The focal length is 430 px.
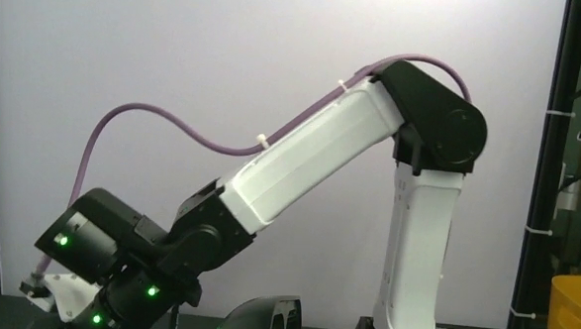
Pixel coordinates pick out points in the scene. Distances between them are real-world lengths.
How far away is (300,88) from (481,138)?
15.89 inches

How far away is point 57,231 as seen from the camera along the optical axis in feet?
1.212

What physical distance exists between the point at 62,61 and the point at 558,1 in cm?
83.8

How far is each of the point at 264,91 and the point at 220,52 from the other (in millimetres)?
98

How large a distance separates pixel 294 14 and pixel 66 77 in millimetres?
410

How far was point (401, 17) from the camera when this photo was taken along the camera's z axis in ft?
2.321

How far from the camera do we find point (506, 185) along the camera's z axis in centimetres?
72.0

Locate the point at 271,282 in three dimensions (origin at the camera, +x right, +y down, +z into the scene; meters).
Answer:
(-0.033, 0.220, 0.795)

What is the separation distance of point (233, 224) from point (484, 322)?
0.612 metres

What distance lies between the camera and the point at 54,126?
812 mm

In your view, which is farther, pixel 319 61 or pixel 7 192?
pixel 7 192

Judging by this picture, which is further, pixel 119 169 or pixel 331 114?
pixel 119 169

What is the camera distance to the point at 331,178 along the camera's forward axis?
759mm

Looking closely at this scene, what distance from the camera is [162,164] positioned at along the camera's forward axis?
0.797 m

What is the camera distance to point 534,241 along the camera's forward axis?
2.332 ft

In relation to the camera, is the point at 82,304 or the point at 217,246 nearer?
the point at 217,246

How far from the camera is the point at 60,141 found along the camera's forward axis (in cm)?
81.4

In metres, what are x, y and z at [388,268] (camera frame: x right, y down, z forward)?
(0.105, 0.111, 0.448)

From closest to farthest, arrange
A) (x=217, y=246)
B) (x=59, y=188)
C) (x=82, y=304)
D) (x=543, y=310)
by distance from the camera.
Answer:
(x=217, y=246)
(x=82, y=304)
(x=543, y=310)
(x=59, y=188)

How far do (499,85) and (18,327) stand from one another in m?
0.887

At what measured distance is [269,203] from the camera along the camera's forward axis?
39.0 cm

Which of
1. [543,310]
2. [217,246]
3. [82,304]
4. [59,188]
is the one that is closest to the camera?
[217,246]

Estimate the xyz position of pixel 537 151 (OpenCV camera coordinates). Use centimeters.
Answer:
(42.9, -2.4, 70.5)
